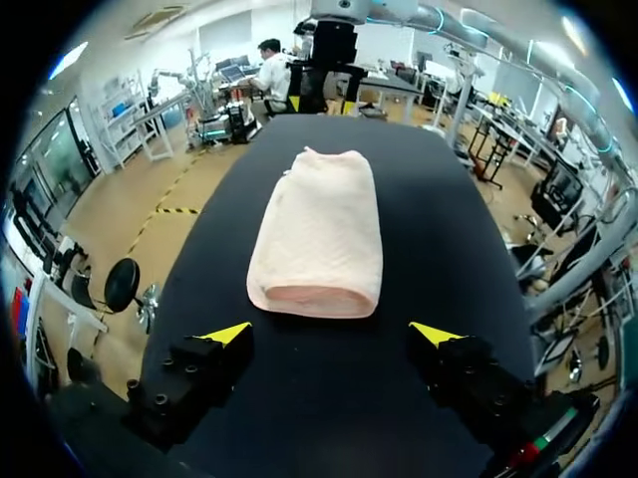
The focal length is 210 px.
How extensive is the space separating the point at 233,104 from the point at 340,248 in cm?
263.3

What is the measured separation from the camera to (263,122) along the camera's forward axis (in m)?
1.875

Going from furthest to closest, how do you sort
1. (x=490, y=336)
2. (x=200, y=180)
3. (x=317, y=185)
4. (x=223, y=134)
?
(x=223, y=134)
(x=200, y=180)
(x=317, y=185)
(x=490, y=336)

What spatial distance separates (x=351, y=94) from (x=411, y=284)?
35.7cm

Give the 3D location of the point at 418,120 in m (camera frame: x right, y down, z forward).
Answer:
(1.420, -1.986, 2.670)

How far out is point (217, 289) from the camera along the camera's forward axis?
0.295m

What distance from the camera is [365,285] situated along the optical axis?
0.836ft

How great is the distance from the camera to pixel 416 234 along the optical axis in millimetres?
369

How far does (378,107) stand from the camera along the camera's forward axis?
6.890 ft

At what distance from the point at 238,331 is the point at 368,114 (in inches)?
94.95

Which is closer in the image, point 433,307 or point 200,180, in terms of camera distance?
point 433,307

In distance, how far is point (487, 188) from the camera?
176.7 cm

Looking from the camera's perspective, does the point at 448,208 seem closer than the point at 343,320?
No

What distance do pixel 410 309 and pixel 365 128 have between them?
24.25 inches

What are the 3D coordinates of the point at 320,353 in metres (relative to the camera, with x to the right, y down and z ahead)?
(-0.009, 0.136, 0.248)

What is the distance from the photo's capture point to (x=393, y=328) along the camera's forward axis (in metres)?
0.269

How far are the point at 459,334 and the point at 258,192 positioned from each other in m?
0.462

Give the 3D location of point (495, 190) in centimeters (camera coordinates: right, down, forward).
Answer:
(189.4, -63.7, 176.1)

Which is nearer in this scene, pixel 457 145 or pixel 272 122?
pixel 272 122

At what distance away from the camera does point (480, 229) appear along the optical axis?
38.8 cm

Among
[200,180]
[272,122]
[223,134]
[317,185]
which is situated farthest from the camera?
[223,134]

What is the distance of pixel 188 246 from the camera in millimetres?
339

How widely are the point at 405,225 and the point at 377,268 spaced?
0.472 ft
